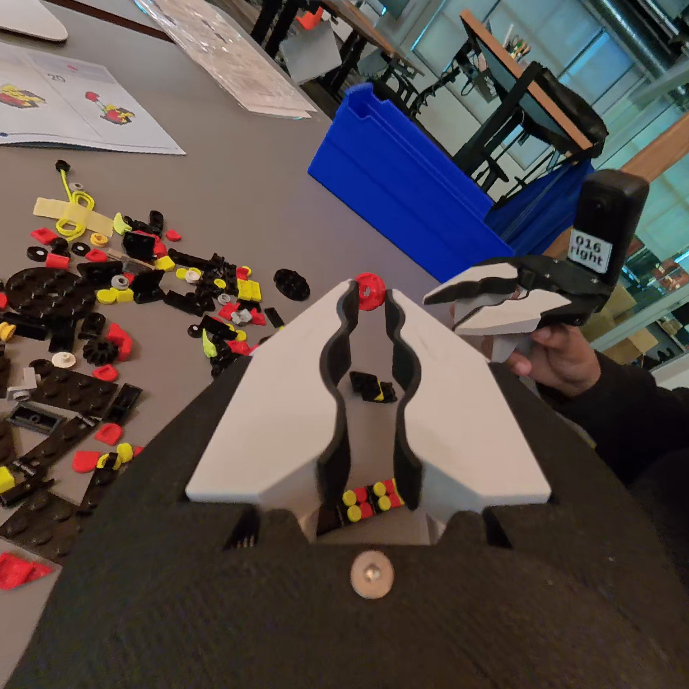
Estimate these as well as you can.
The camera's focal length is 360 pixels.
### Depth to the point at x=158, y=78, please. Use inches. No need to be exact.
Roughly 14 inches.

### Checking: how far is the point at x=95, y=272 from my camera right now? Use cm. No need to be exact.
Roughly 20 centimeters.

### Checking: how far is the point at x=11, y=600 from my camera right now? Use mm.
Roughly 128 millimeters.

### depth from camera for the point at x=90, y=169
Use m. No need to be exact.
Roughly 0.25 meters.

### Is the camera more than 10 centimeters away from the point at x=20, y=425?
Yes.

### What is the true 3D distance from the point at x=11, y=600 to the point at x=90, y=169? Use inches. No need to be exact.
Roughly 9 inches.

